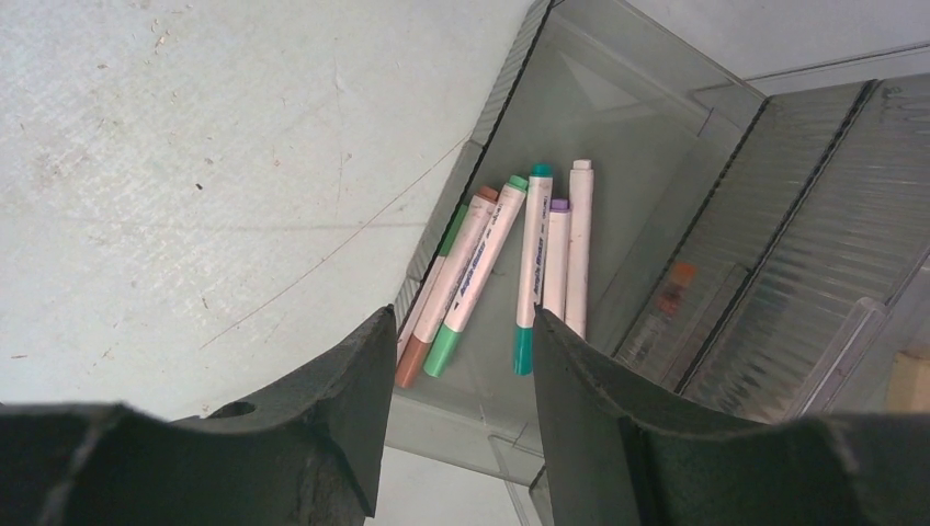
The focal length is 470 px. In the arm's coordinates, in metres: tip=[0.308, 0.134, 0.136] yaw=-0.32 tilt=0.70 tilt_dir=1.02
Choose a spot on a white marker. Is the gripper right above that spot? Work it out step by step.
White marker: pixel (582, 174)
Spot straight below the gripper: (424, 247)
Gap right in the picture ≈ 0.086 m
Gap up in the picture ≈ 0.041 m
Picture right, in the arm's axes = (cos(yaw), sin(yaw)) = (cos(-0.32), sin(-0.32)) = (0.949, -0.315)
Picture up, in the arm's axes = (-sin(yaw), cos(yaw)) = (0.315, 0.949)
Move = gap right × picture right + gap up × picture up = 0.086 × (0.949, -0.315) + 0.041 × (0.315, 0.949) = (0.095, 0.012) m
Target = tip + move = (0.308, 0.134) + (0.095, 0.012) = (0.403, 0.146) m
Length of the move = √(0.095² + 0.012²) = 0.096 m
Lined up (within 0.02 m)? 0.096 ≥ 0.02, so no
